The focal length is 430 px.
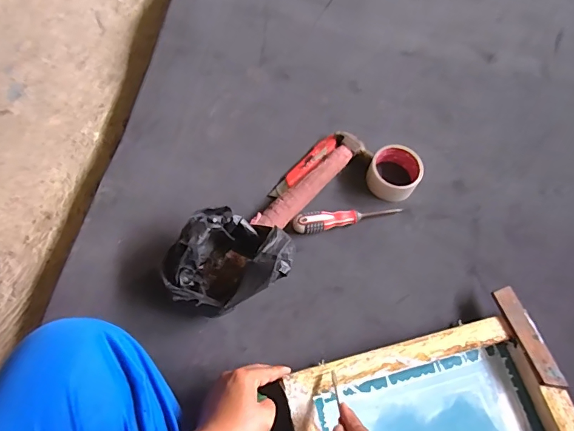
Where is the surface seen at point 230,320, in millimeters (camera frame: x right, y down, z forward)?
(-84, 157, 637)

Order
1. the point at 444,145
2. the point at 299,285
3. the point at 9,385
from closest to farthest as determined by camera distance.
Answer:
the point at 9,385, the point at 299,285, the point at 444,145

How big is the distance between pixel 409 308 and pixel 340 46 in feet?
1.721

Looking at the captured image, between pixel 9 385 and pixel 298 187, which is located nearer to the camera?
pixel 9 385

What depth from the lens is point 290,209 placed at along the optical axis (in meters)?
0.680

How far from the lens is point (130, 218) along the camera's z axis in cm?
67.9

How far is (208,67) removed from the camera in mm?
809

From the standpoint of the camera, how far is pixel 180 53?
0.810 m

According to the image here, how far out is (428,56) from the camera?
2.722 ft

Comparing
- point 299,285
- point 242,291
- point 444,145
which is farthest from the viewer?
point 444,145

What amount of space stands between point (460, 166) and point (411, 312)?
27.8 cm

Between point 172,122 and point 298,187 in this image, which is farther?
point 172,122

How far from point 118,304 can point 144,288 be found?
4.2 cm

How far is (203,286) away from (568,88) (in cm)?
76.5

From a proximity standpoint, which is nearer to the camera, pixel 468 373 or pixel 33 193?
pixel 468 373

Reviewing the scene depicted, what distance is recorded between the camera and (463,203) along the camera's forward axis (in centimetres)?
72.4

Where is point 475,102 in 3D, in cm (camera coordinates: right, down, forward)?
(35.1, -21.0, 79.4)

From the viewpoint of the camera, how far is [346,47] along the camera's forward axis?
0.850 meters

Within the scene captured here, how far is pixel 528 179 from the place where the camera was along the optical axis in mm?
739

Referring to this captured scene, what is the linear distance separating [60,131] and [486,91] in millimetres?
798

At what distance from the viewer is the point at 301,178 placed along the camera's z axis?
2.351 feet

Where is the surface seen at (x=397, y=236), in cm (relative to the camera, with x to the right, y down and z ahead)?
(18.4, 3.5, 70.9)

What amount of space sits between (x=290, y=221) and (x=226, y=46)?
0.387 metres
